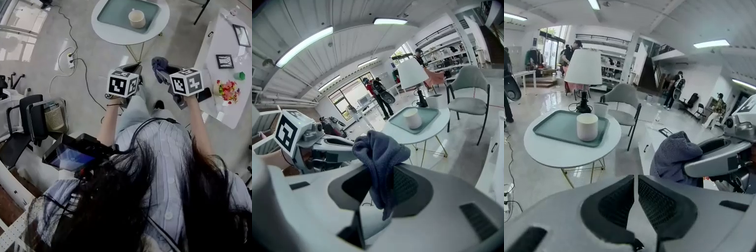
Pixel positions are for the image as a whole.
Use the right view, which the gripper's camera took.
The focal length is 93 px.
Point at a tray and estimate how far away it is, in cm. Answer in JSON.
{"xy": [552, 127], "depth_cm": 36.3}
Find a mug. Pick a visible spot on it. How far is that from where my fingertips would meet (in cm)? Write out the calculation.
Where the fingertips would meet: at (641, 173), depth ≈ 11.0 cm
Mug: at (586, 127), depth ≈ 32.5 cm
Forward = object depth - fingertip depth = 32.5 - 11.0 = 21.5 cm
Right of the fingertips ≈ -18.8 cm
Down from the fingertips ≈ -6.4 cm
Straight-line distance = sqrt(forward^2 + right^2 + down^2) = sqrt(21.5^2 + (-18.8)^2 + (-6.4)^2) = 29.3 cm
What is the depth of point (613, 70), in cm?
300.9
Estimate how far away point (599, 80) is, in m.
0.454
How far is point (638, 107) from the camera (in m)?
1.133
